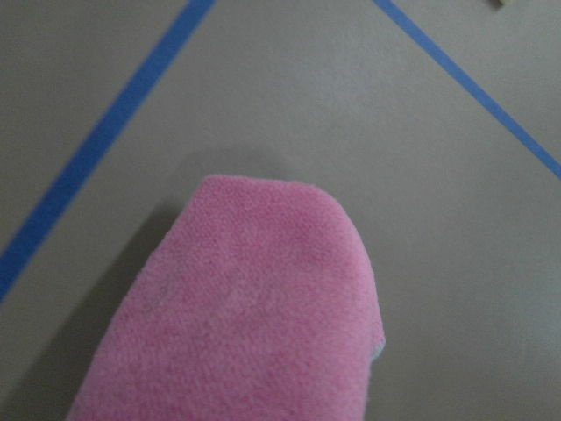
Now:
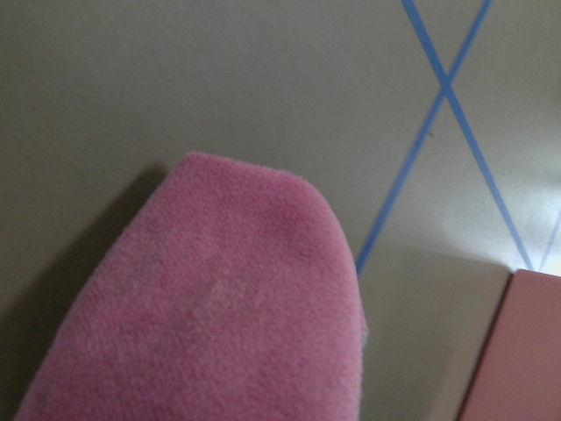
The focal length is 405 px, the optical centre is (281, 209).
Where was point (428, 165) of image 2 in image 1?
out of view
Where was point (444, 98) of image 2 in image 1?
out of view
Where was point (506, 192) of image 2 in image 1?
out of view
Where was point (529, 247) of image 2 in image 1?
out of view
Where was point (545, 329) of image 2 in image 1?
out of view
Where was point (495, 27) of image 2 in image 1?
out of view
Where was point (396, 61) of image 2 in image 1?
out of view
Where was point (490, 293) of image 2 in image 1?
out of view
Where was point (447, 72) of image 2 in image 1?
out of view
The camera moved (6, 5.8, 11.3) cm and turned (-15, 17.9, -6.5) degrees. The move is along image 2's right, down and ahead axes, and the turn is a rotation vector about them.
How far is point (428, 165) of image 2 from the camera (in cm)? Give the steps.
Same point in image 1: out of view, so can't triangulate
Depth by eye ~ 31.4 cm
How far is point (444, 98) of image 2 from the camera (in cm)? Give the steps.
Same point in image 1: out of view, so can't triangulate
Depth by eye ~ 31.2 cm
